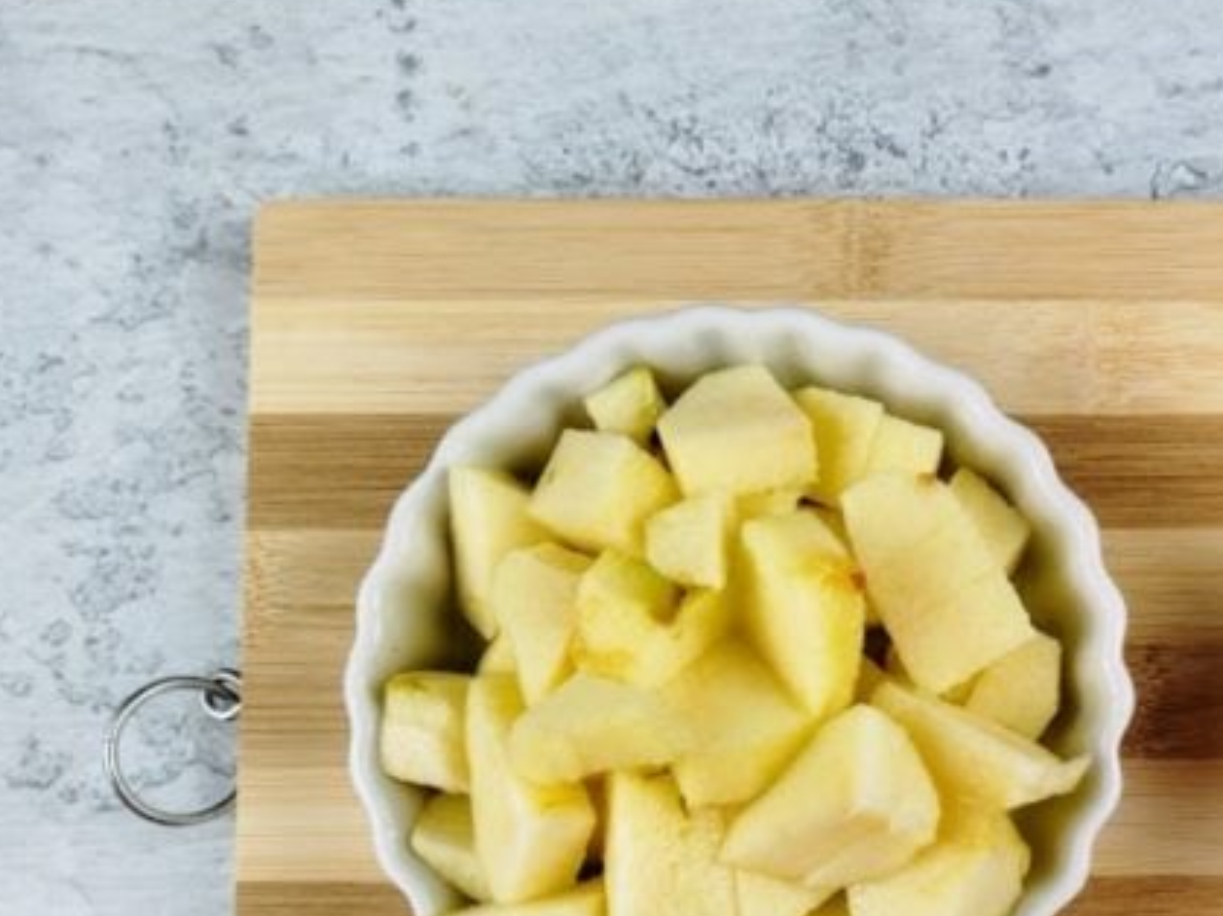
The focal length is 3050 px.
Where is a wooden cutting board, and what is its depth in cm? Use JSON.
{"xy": [1198, 867], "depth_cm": 59.6}
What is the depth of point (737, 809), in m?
0.521
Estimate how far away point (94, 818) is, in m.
0.620
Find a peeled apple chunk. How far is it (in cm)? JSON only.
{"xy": [839, 806], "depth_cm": 50.4}
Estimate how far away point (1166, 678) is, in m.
0.597
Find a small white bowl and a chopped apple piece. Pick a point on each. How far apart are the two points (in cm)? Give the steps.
Small white bowl: pixel (1046, 587), depth ≈ 56.1 cm
Chopped apple piece: pixel (932, 579), depth ≈ 52.6 cm
Gap across the image ≈ 2.0 cm
Depth gap = 56.1 − 52.6 = 3.5 cm
Total distance = √(gap across the image² + depth gap²) = √(2.0² + 3.5²) = 4.0 cm
